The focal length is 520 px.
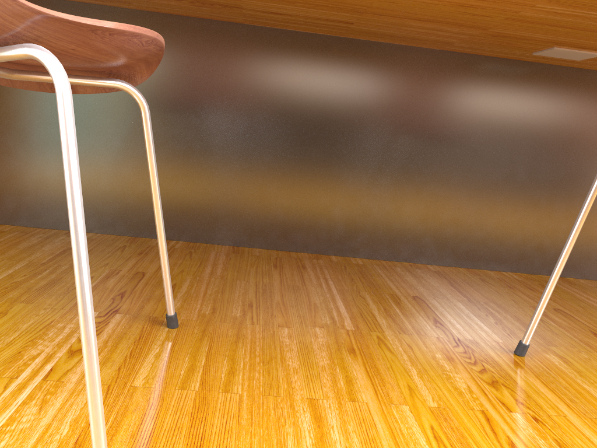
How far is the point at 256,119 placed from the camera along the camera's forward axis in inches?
51.4

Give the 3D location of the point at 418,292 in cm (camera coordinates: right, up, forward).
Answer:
(26, -15, 114)

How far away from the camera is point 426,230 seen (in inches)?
54.8

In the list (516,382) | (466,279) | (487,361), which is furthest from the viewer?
(466,279)

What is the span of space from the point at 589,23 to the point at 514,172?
0.53 m

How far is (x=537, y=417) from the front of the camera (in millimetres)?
653

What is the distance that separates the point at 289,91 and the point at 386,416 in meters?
0.89

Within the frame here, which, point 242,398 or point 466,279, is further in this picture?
point 466,279

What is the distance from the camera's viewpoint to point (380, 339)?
0.85 meters

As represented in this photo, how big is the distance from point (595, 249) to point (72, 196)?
1.43m

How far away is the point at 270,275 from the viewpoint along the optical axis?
1.14m

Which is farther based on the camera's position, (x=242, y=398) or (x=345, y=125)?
(x=345, y=125)

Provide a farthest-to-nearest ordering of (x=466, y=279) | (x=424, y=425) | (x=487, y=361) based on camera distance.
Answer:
(x=466, y=279) > (x=487, y=361) > (x=424, y=425)

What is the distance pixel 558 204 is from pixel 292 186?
0.72 meters

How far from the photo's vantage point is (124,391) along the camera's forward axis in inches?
23.7

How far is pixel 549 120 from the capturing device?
136 centimetres

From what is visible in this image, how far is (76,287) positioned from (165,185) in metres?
0.92

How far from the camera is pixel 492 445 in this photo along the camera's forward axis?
1.90 feet

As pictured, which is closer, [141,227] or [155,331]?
[155,331]

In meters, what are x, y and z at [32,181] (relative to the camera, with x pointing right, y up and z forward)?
(-0.67, 0.11, 1.30)

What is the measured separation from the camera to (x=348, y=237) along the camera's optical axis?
4.52ft

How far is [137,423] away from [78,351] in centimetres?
19

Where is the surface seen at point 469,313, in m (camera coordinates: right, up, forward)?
(0.34, -0.18, 1.03)
